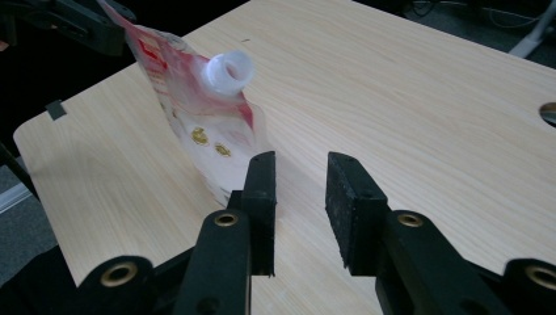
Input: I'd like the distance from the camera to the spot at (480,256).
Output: 25.7 centimeters
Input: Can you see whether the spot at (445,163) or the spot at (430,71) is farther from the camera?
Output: the spot at (430,71)
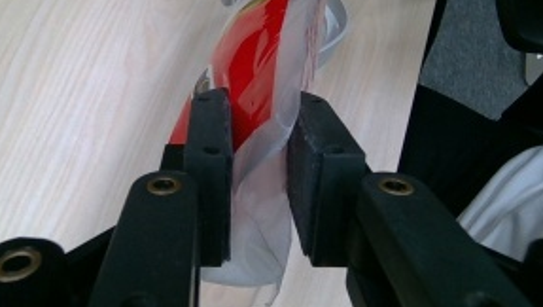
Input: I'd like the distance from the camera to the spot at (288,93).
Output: 10.5 centimeters
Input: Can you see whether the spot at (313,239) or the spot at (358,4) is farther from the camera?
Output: the spot at (358,4)
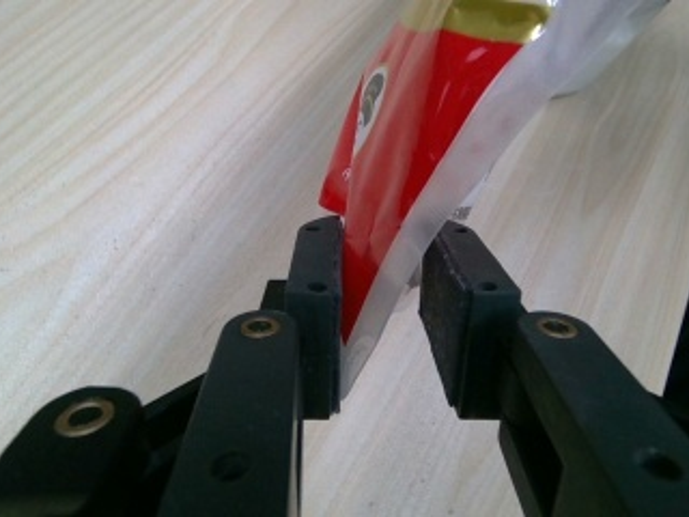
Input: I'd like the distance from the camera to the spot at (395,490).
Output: 16.9 centimeters
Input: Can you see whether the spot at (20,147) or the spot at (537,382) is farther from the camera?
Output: the spot at (20,147)
